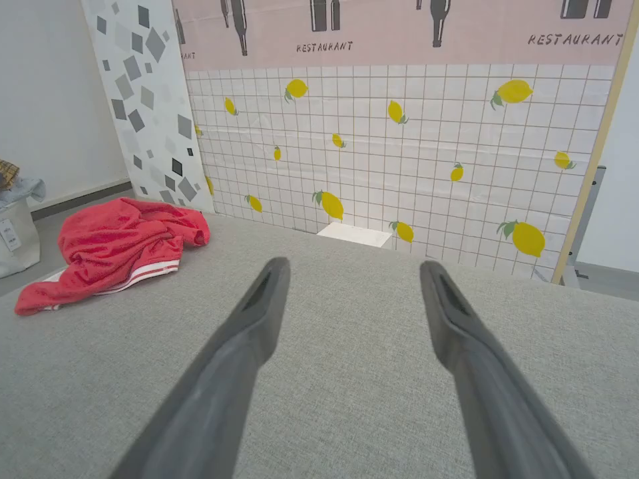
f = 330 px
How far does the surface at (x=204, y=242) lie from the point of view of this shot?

50.6 centimeters

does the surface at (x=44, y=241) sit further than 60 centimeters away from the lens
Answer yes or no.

Yes

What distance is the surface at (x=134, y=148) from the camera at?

148.6 centimeters

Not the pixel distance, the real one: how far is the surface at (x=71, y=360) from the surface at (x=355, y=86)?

83.8 centimeters

